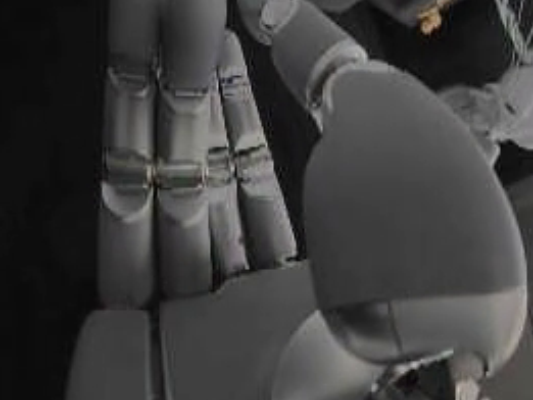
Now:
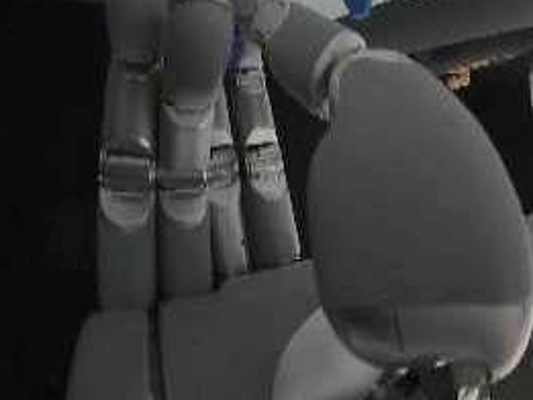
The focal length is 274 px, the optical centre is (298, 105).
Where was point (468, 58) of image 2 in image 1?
out of view
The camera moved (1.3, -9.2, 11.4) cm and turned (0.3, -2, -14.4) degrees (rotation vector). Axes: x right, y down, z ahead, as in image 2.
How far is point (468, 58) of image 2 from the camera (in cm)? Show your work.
In image 1: out of view, so can't triangulate
Estimated depth ≈ 123.3 cm
